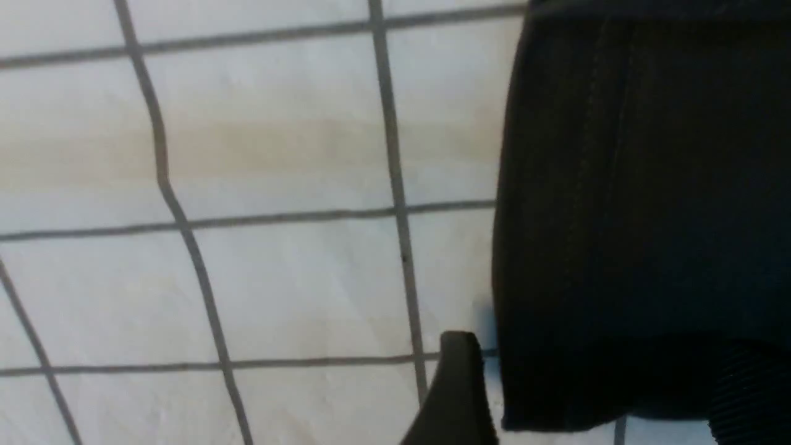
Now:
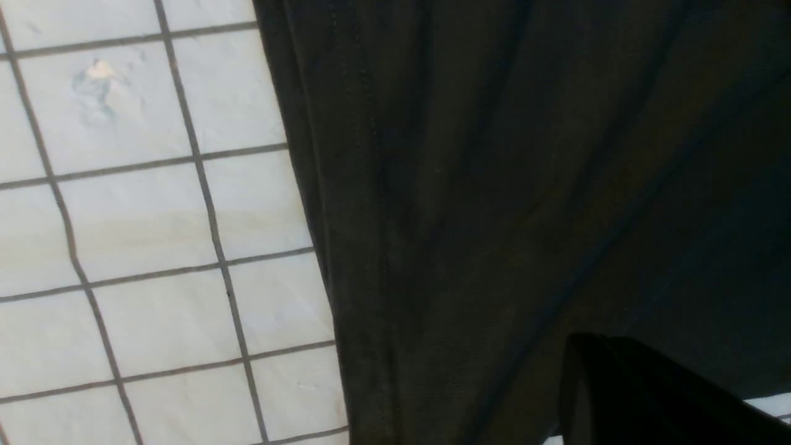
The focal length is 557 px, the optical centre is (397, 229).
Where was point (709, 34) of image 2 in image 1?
out of view
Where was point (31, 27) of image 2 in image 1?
out of view
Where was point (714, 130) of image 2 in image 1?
out of view
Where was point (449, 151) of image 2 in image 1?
out of view
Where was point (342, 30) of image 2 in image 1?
out of view
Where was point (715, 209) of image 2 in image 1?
out of view
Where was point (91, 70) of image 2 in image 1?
out of view
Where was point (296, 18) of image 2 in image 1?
out of view
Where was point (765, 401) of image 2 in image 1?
out of view
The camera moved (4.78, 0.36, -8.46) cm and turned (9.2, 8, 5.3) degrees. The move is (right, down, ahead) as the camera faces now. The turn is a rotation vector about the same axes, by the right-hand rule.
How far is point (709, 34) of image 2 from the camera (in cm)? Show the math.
Match in image 1: out of view, so can't triangulate
Estimated depth ≈ 19.7 cm
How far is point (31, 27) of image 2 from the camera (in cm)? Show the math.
Match in image 1: out of view, so can't triangulate
Estimated depth ≈ 17.5 cm
